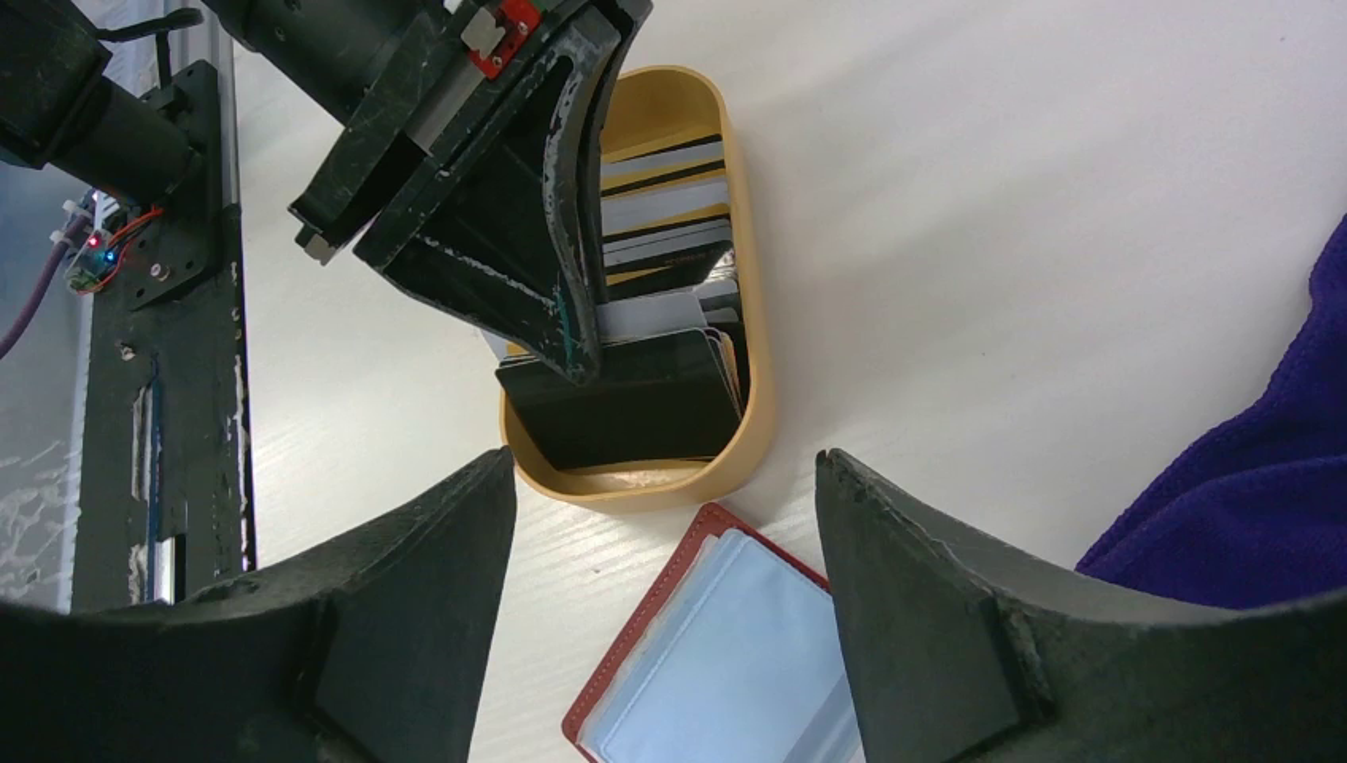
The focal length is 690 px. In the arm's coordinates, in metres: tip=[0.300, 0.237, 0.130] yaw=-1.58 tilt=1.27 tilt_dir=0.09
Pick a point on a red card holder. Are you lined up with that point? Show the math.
Red card holder: at (714, 520)
Where the gripper would land if lowered vertically: (761, 538)
Offset right in the image ≈ -0.019 m
Offset up in the image ≈ 0.009 m
Image right, in the arm's axes = (cos(yaw), sin(yaw)) = (cos(-1.58), sin(-1.58)) = (-0.009, -1.000)
Image up, in the arm's axes = (-sin(yaw), cos(yaw)) = (1.000, -0.009)
Move = offset right × image right + offset up × image up = -0.019 × (-0.009, -1.000) + 0.009 × (1.000, -0.009) = (0.009, 0.019) m
Target = tip + move = (0.300, 0.237) + (0.009, 0.019) = (0.309, 0.256) m
Distance to move = √(0.009² + 0.019²) = 0.021 m
Lined up (within 0.02 m)? 0.021 ≥ 0.02, so no
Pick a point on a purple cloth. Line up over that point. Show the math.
Purple cloth: at (1227, 539)
Where the gripper would land if lowered vertically: (761, 538)
Offset right in the image ≈ 0.137 m
Offset up in the image ≈ -0.010 m
Image right, in the arm's axes = (cos(yaw), sin(yaw)) = (cos(-1.58), sin(-1.58)) = (-0.009, -1.000)
Image up, in the arm's axes = (-sin(yaw), cos(yaw)) = (1.000, -0.009)
Move = offset right × image right + offset up × image up = 0.137 × (-0.009, -1.000) + (-0.010) × (1.000, -0.009) = (-0.011, -0.137) m
Target = tip + move = (0.300, 0.237) + (-0.011, -0.137) = (0.289, 0.100) m
Distance to move = √((-0.011)² + (-0.137)²) = 0.137 m
Lined up to begin with (within 0.02 m)? 0.137 ≥ 0.02, so no
